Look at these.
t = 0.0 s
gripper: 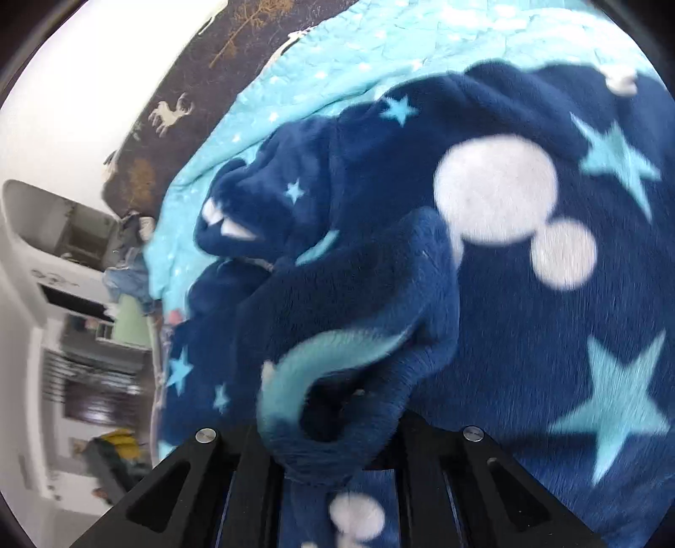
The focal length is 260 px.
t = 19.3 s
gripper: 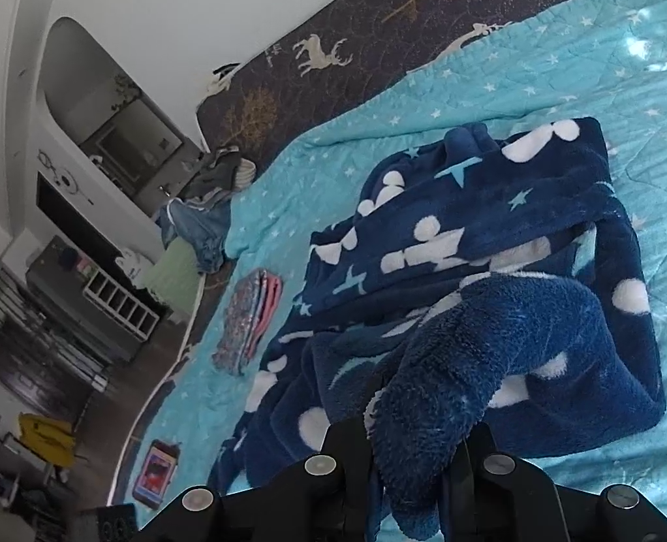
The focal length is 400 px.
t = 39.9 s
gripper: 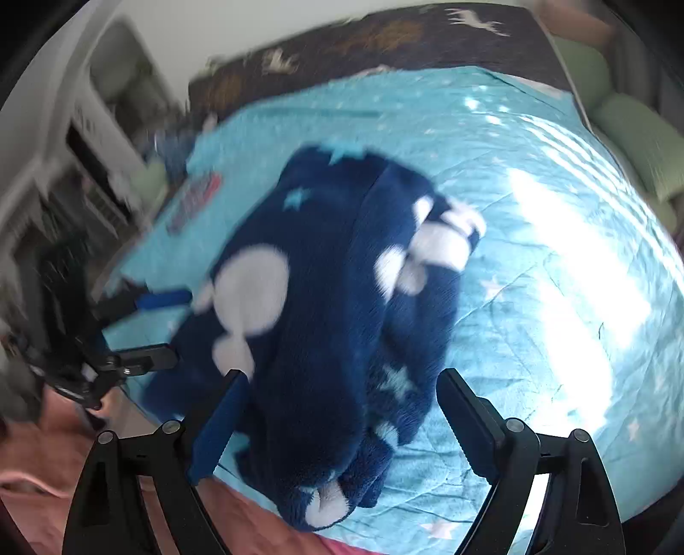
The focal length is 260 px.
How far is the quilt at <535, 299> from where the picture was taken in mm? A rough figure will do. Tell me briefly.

Estimated at 176 mm.

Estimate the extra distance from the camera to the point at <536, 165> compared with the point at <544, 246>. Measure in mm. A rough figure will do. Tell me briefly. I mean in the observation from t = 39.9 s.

Roughly 59 mm.

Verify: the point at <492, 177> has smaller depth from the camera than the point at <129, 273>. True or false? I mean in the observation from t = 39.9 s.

True.

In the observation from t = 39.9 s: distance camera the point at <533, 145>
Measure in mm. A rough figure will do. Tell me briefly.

Roughly 262 mm.

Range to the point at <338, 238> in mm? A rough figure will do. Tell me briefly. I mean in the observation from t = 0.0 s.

156 mm from the camera.

